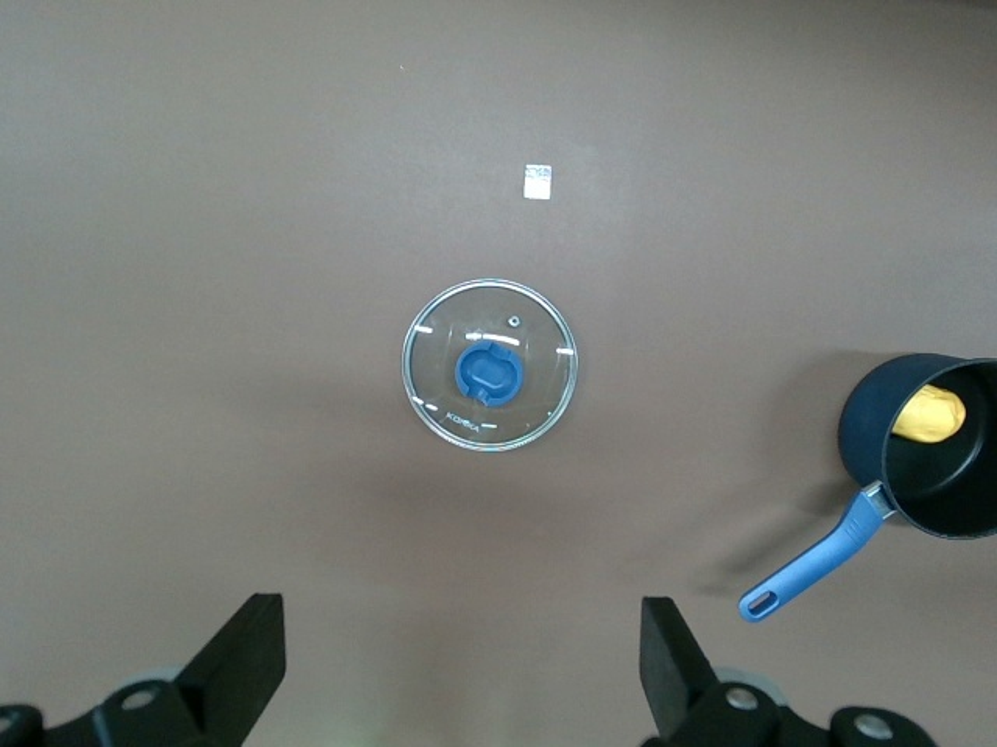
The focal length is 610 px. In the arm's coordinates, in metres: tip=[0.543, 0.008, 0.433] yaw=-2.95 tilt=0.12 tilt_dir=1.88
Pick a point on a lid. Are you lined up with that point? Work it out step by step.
Lid: pixel (489, 364)
Going straight down, the gripper lands at: (486, 359)
Offset right in the image ≈ 0.003 m
Offset up in the image ≈ -0.005 m
Image right, in the arm's axes = (cos(yaw), sin(yaw)) = (cos(-2.95), sin(-2.95)) = (-0.982, -0.190)
Image up, in the arm's axes = (-sin(yaw), cos(yaw)) = (0.190, -0.982)
Move = offset right × image right + offset up × image up = 0.003 × (-0.982, -0.190) + (-0.005) × (0.190, -0.982) = (-0.004, 0.004) m
Target = tip + move = (0.543, 0.008) + (-0.004, 0.004) = (0.539, 0.012) m
Length of the move = √((-0.004)² + 0.004²) = 0.006 m
Lined up (within 0.02 m)? 0.006 < 0.02, so yes
